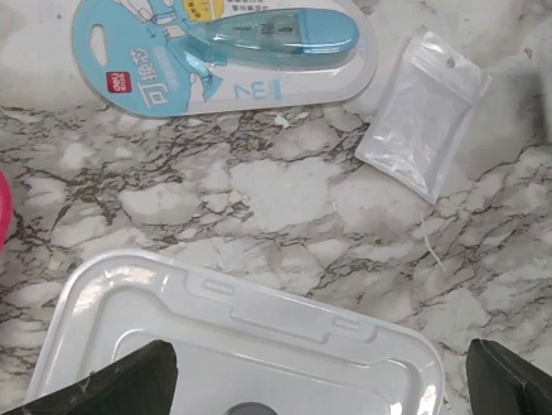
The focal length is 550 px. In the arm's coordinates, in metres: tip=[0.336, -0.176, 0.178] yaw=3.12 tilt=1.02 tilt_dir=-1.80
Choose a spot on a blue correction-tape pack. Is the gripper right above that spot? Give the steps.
Blue correction-tape pack: pixel (219, 39)
Where the gripper would land: (244, 349)
Error right in the picture ≈ -0.018 m
Error up in the picture ≈ 0.165 m
Picture right, in the arm's axes = (cos(yaw), sin(yaw)) = (cos(3.12), sin(3.12)) = (-1.000, 0.022)
Picture up, in the arm's axes = (-sin(yaw), cos(yaw)) = (-0.022, -1.000)
Move = error right × picture right + error up × picture up = -0.018 × (-1.000, 0.022) + 0.165 × (-0.022, -1.000) = (0.014, -0.165) m
Goal = tip + move = (0.336, -0.176) + (0.014, -0.165) = (0.350, -0.341) m
Length of the move = √(0.014² + (-0.165)²) = 0.166 m
Lined up (within 0.02 m)? 0.166 ≥ 0.02, so no
